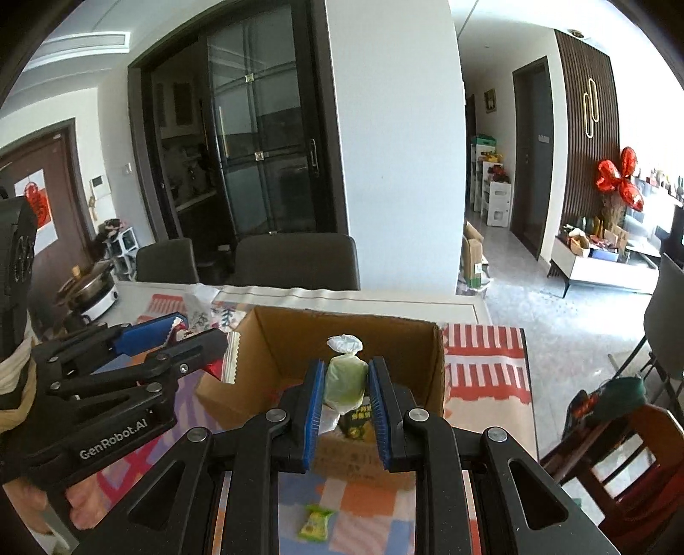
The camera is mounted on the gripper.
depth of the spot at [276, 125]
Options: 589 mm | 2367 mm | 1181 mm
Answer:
1181 mm
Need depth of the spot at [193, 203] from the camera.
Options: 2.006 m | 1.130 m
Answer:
2.006 m
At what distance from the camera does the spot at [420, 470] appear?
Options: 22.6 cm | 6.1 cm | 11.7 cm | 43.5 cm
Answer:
6.1 cm
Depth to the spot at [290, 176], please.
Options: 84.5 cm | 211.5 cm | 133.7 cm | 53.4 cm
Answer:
133.7 cm
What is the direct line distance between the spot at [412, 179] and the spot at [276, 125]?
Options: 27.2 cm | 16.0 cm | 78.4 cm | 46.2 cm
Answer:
78.4 cm
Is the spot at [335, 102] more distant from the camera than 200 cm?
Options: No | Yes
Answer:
No
